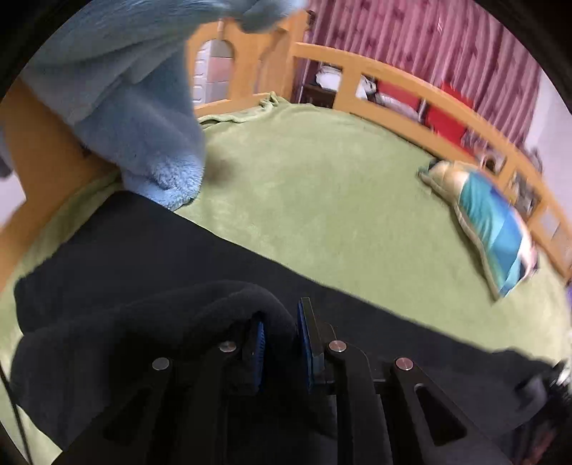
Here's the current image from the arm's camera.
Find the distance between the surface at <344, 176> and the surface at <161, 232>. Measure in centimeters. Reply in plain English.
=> distance from the surface at <344, 176> to the surface at <161, 232> is roughly 30cm
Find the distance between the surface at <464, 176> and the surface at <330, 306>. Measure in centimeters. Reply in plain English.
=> distance from the surface at <464, 176> to the surface at <330, 306> is roughly 42cm
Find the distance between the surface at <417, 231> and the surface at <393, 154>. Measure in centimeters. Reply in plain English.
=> distance from the surface at <417, 231> to the surface at <393, 154> is roughly 30cm
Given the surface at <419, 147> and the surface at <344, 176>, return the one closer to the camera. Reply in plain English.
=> Of the surface at <419, 147> and the surface at <344, 176>, nearest the camera position is the surface at <344, 176>.
